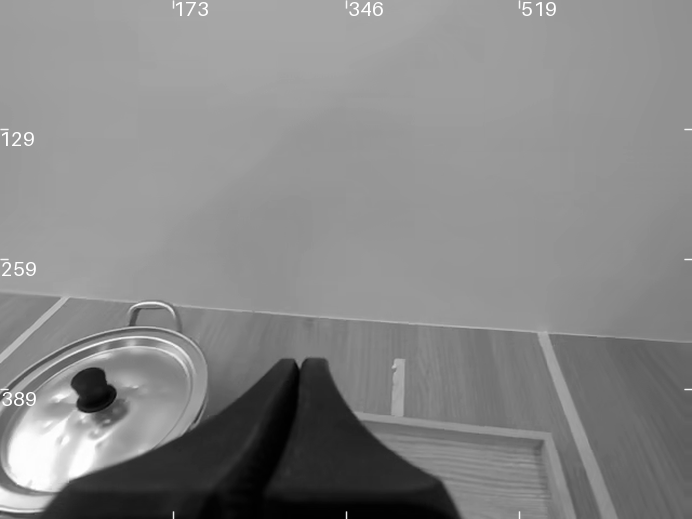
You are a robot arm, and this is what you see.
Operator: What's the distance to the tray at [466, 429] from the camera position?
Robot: About 35.5 cm
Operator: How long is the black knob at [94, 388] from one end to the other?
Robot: About 3.3 cm
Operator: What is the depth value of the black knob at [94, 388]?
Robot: About 30.8 cm
